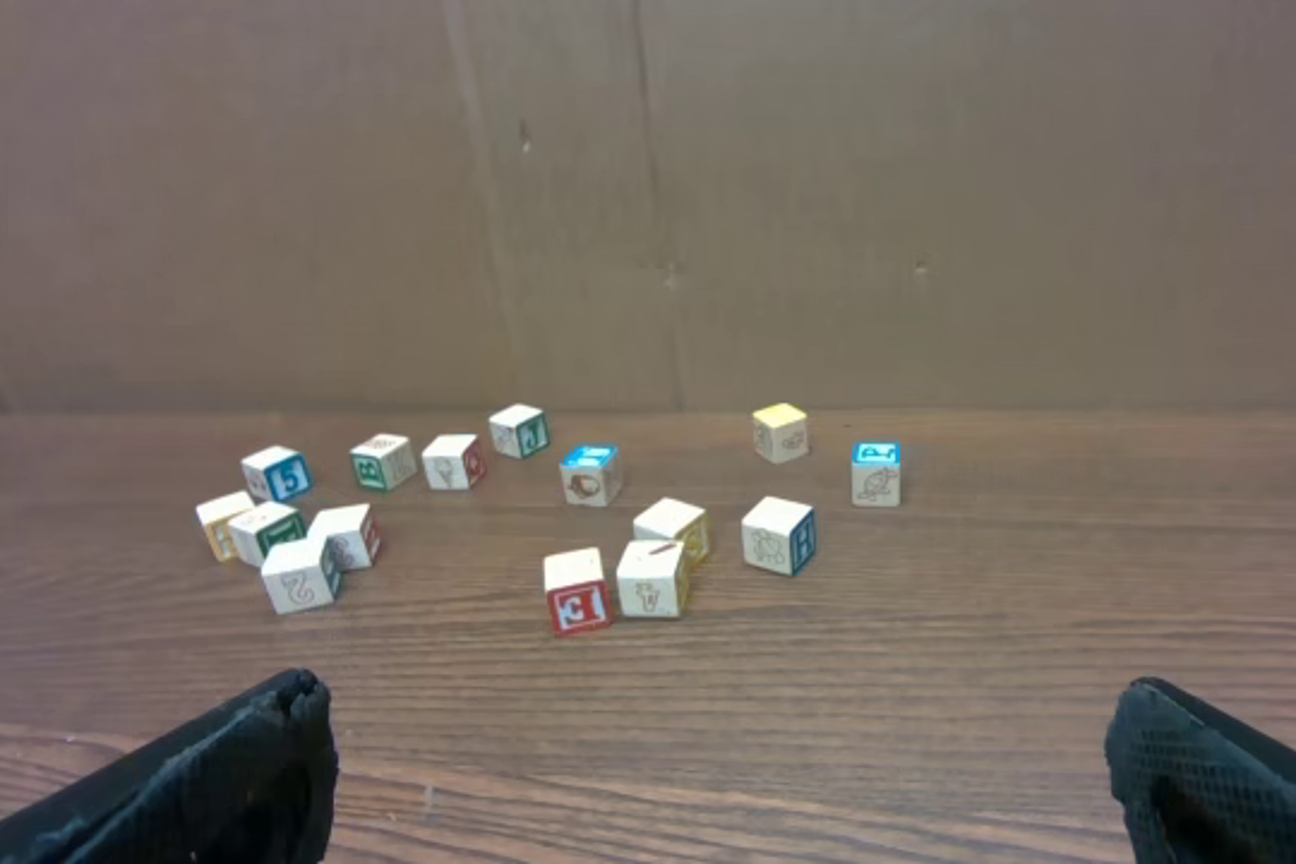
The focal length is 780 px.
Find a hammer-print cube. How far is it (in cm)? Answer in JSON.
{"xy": [279, 481], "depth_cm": 54.4}
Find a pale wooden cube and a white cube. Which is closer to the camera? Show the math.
Pale wooden cube: at (214, 512), depth ≈ 49.3 cm
White cube: at (781, 519), depth ≈ 43.2 cm
Depths: 43.2 < 49.3
Answer: white cube
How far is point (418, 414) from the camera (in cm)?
69.6
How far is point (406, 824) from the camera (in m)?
0.30
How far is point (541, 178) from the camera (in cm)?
58.2
